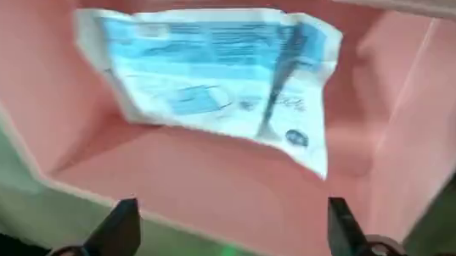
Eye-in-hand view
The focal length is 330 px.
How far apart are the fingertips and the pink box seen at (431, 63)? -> 15.3 cm.
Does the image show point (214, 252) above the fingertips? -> No.
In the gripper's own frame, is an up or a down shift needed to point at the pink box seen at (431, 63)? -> Up.
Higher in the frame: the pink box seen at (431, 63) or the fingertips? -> The pink box seen at (431, 63).
